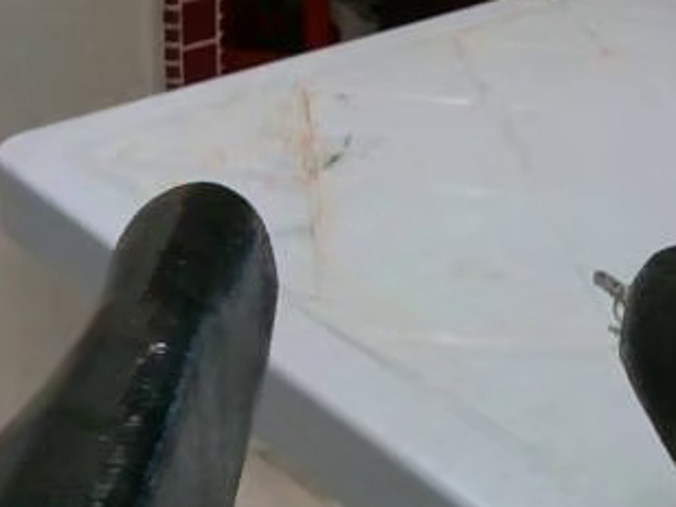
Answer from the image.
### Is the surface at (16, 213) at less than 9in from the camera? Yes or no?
no

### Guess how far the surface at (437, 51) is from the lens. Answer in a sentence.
In this image, the depth of the surface at (437, 51) is roughly 24.0in.

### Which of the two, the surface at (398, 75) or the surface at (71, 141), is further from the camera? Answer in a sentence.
From the camera's viewpoint, the farther of the surface at (398, 75) and the surface at (71, 141) is the surface at (398, 75).

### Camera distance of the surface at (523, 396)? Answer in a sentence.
The range from the camera to the surface at (523, 396) is 12.6in.

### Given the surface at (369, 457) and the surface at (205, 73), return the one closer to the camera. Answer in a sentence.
In this photo, of the surface at (369, 457) and the surface at (205, 73), the one closer to the camera is the surface at (369, 457).

